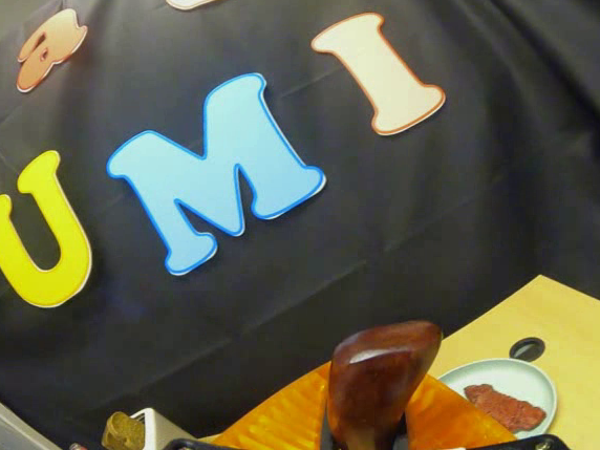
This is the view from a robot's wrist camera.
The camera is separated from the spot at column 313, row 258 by 63 centimeters.
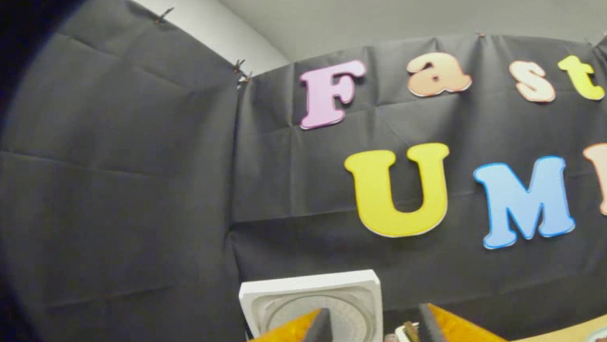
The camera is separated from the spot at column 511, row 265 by 56 centimeters.
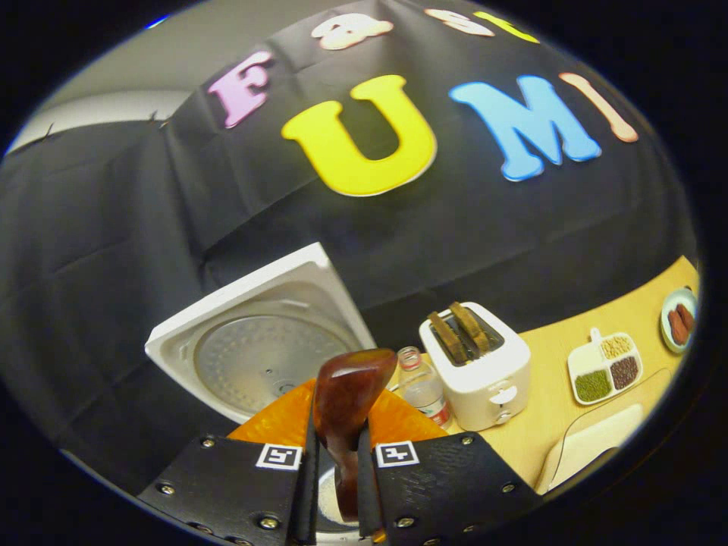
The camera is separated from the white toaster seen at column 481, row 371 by 25 centimeters.
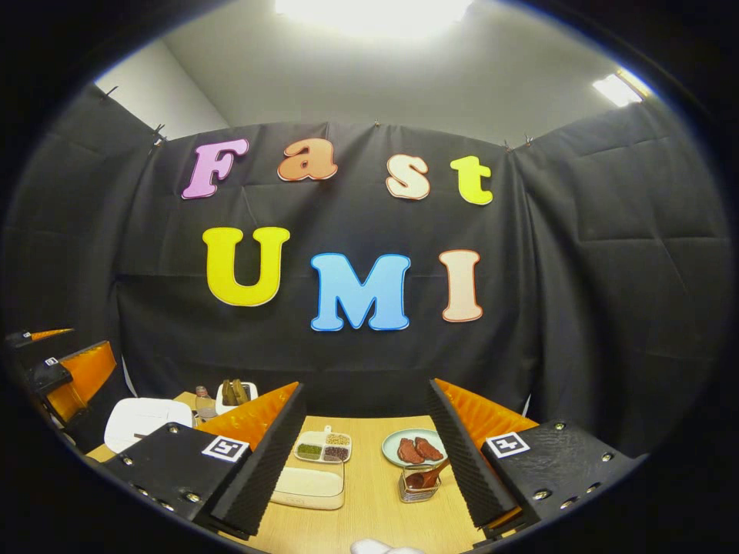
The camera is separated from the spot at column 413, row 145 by 96 centimeters.
